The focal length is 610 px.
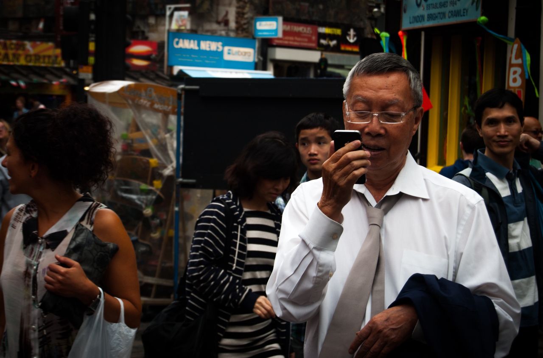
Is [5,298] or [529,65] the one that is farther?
[529,65]

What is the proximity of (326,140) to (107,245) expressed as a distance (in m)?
2.16

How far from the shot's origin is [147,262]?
6.71m

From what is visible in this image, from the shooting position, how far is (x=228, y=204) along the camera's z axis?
11.5 ft

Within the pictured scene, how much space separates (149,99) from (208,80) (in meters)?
0.99

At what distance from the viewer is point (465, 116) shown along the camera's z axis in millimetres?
7363

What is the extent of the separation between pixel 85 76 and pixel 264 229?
7420mm

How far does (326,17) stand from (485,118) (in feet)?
105

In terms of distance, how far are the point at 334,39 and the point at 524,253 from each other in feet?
106

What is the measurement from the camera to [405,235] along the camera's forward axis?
209 cm

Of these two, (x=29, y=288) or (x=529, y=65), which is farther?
(x=529, y=65)

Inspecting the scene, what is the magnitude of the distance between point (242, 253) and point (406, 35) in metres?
5.01

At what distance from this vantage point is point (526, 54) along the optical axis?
5551 millimetres

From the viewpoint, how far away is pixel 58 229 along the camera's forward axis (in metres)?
2.60

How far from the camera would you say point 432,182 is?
2.18 meters

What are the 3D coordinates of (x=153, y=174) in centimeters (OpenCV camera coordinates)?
(-130, -5, 664)

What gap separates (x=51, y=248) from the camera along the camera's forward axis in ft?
8.41

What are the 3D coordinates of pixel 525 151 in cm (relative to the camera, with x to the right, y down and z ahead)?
(170, -18, 406)

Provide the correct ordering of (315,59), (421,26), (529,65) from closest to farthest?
(529,65) < (421,26) < (315,59)

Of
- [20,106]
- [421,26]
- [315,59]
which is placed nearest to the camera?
[421,26]

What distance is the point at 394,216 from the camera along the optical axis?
2.13 metres

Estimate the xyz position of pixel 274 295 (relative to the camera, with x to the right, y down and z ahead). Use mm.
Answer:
(11, 398, 2061)

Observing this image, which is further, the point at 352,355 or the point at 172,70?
the point at 172,70
